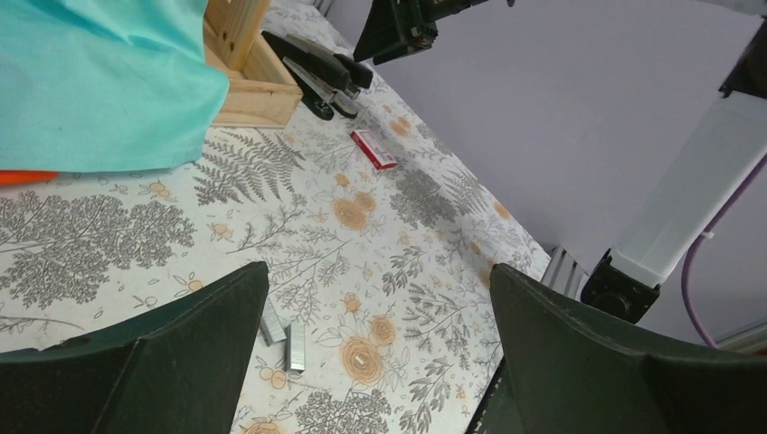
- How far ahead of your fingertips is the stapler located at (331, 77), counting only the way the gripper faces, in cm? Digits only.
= 39.8
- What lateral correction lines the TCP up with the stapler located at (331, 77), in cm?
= left by 7.0
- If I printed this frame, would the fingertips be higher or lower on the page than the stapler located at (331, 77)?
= lower
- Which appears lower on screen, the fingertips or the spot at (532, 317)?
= the spot at (532, 317)
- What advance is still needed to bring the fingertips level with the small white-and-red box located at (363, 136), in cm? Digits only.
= 37.4
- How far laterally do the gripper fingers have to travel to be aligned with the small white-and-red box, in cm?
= left by 3.1
